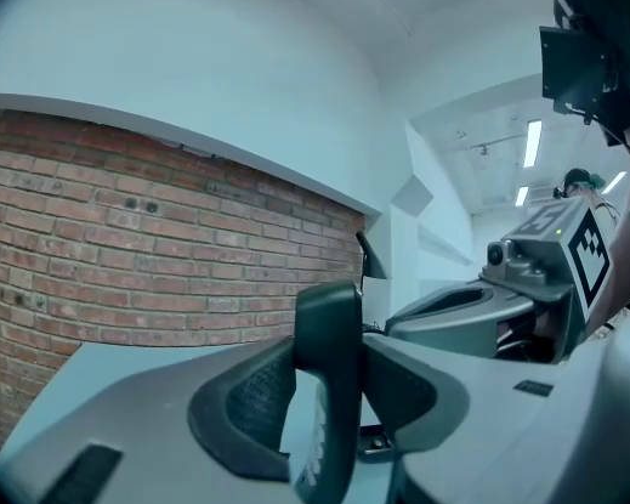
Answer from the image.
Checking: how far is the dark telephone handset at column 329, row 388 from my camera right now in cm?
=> 9.5 cm.
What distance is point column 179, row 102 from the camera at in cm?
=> 39.1 cm.
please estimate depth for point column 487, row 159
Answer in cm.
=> 229.3 cm.
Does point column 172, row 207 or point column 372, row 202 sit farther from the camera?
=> Point column 372, row 202.
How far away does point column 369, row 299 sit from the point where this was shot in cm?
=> 101.9 cm.
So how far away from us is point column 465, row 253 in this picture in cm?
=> 318.6 cm.
